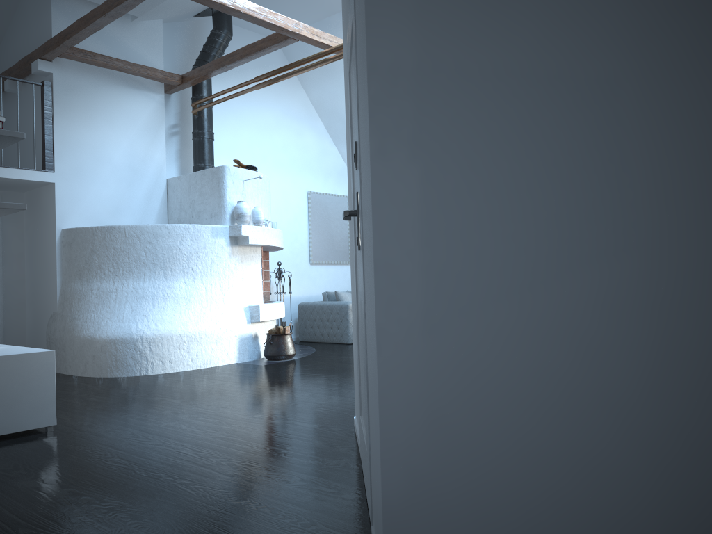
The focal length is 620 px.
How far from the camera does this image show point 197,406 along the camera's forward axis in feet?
14.9

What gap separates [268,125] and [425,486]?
8.66 meters

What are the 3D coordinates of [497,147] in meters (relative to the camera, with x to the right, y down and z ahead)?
(0.31, -0.26, 1.35)

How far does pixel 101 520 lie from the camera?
2330 millimetres

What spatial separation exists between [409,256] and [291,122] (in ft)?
28.9

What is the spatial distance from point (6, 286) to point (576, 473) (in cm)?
765

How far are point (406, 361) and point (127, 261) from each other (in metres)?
5.83

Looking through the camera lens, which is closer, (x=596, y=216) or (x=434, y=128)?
(x=596, y=216)

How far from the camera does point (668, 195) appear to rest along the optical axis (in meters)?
1.12

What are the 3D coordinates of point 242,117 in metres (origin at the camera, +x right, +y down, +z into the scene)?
(-1.69, -2.23, 9.19)

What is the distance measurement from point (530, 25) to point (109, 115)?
7127 millimetres

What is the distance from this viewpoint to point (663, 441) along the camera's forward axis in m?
1.12

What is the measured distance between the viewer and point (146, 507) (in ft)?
8.03

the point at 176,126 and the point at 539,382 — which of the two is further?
the point at 176,126

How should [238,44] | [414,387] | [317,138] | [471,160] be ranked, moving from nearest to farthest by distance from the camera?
[471,160], [414,387], [238,44], [317,138]

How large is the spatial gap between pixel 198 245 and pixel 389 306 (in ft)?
18.7

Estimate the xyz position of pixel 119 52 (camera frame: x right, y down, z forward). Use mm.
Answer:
(-2908, -2635, 7575)

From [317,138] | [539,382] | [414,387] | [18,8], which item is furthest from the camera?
[317,138]

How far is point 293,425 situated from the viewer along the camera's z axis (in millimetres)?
3820

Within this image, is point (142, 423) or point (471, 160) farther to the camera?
point (142, 423)

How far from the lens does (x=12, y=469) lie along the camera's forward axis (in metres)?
3.05

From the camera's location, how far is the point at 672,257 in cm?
111

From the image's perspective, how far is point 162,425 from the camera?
12.9ft
